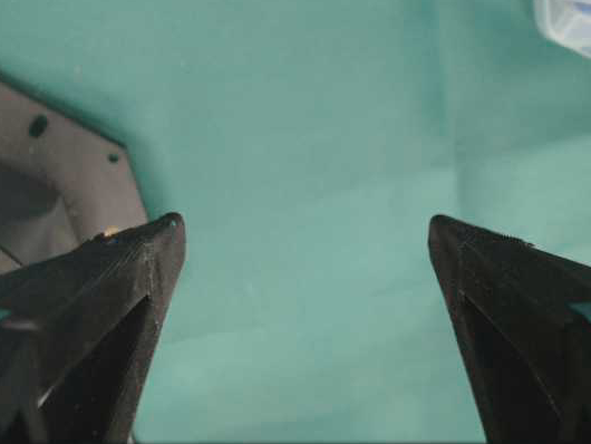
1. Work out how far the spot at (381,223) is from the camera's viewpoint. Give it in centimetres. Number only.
43.5
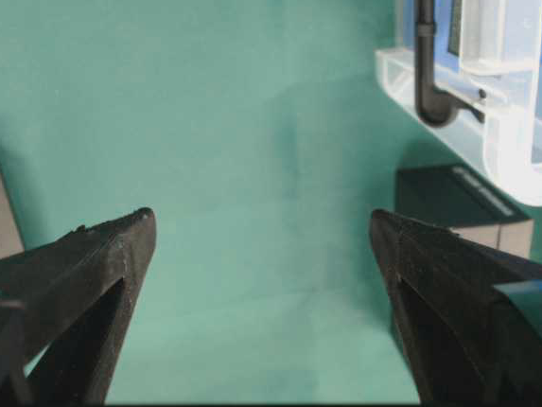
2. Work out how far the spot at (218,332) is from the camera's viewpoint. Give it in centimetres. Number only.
44.8
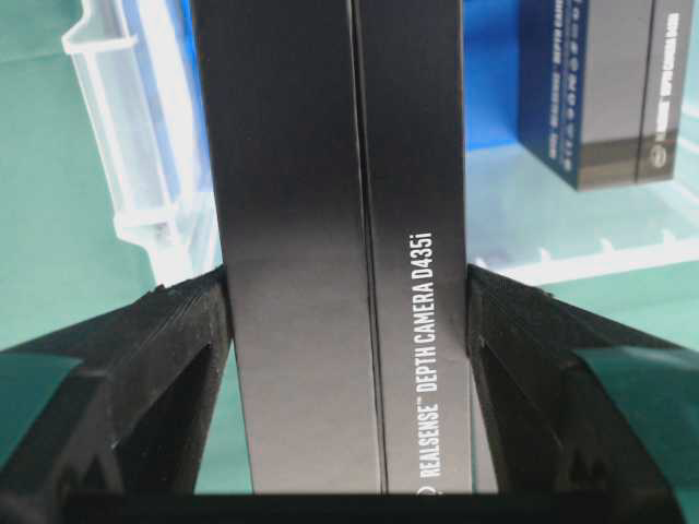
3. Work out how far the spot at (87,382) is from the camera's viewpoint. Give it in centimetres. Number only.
9.5
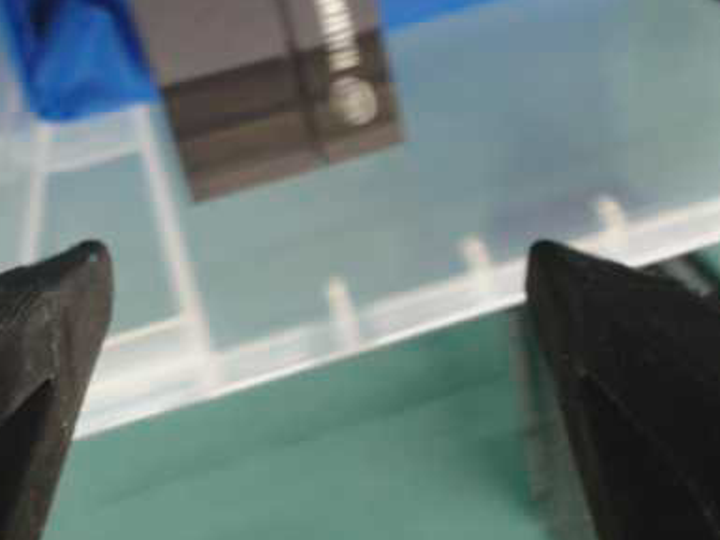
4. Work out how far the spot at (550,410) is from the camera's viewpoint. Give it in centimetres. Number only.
45.8
